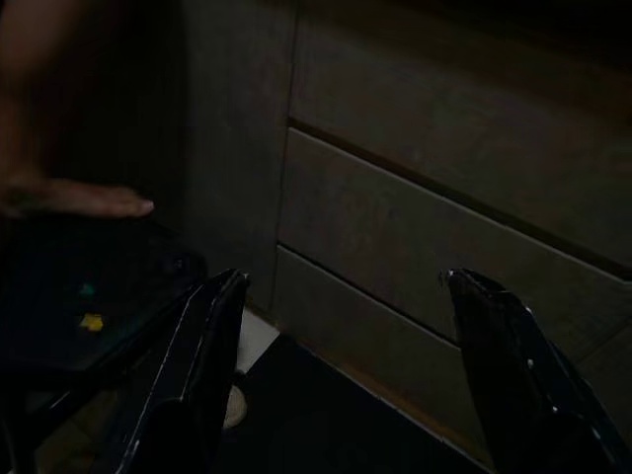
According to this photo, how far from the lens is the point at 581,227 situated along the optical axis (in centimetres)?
40.8

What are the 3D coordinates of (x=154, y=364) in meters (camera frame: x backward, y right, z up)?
(-0.071, -0.030, -0.023)

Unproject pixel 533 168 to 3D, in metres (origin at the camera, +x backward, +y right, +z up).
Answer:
(-0.403, 0.213, 0.068)

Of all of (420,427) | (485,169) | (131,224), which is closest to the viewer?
(485,169)

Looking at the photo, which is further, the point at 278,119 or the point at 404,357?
the point at 404,357

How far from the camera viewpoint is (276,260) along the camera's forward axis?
2.396 ft

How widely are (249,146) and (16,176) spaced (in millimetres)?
331

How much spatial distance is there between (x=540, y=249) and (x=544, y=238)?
0.015 metres

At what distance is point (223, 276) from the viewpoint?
10.0 centimetres

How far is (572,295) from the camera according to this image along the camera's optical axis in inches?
17.74

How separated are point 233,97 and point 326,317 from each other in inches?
16.18

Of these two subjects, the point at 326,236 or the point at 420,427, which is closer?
the point at 326,236

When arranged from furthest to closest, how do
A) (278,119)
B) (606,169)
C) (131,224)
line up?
(131,224)
(278,119)
(606,169)

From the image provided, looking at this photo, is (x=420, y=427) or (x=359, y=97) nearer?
(x=359, y=97)

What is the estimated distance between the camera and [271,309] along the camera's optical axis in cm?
83.5

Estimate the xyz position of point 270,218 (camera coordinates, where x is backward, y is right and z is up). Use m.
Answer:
(-0.676, -0.086, 0.030)

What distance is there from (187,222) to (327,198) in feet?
1.258

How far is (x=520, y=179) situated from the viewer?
416mm

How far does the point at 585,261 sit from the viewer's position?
42.2cm

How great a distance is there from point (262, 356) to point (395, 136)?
1.966ft

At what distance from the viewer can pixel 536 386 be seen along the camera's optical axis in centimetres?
6.9

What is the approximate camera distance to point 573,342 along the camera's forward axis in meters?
0.480

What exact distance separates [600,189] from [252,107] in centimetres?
43.5
